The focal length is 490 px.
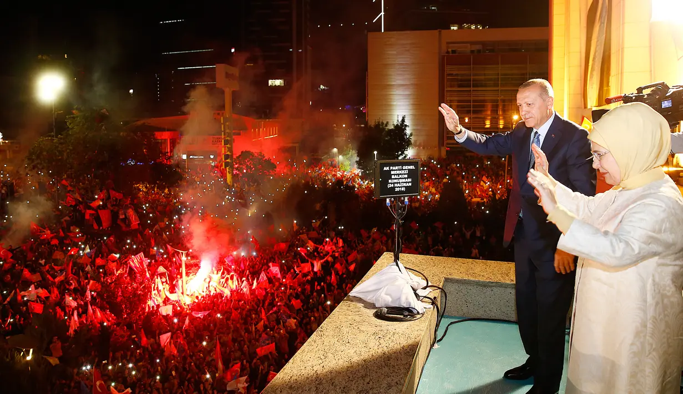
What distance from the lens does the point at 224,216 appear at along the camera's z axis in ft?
39.0

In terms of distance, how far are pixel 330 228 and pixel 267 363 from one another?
495 cm

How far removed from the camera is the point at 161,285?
705 cm

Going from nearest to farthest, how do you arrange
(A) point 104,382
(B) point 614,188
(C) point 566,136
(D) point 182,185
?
(B) point 614,188 < (C) point 566,136 < (A) point 104,382 < (D) point 182,185

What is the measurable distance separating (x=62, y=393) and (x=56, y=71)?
16.2 metres

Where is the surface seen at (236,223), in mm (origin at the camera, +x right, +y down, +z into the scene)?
(-2281, 570, 10633)

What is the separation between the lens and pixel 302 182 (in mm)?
14891

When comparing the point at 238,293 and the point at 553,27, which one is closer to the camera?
the point at 238,293

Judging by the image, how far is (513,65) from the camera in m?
43.4

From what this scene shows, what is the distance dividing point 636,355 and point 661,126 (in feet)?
3.29

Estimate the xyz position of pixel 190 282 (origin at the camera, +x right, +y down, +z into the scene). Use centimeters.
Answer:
(-227, 128, 736)

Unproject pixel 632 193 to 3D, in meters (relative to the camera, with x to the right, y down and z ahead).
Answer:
(1.27, -0.02, 2.14)

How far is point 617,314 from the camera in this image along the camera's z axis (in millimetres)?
2193

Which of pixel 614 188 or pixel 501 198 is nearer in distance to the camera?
pixel 614 188

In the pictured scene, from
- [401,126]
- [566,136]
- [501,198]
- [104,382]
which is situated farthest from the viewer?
[401,126]

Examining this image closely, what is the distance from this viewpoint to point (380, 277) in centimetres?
407

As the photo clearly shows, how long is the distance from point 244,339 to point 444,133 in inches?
1683

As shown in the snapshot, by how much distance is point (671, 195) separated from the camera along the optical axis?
2037 mm

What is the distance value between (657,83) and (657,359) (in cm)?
229

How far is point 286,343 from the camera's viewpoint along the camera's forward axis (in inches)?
189

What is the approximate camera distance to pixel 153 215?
9625 mm

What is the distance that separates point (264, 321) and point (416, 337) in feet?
7.94

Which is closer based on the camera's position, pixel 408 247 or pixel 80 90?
pixel 408 247
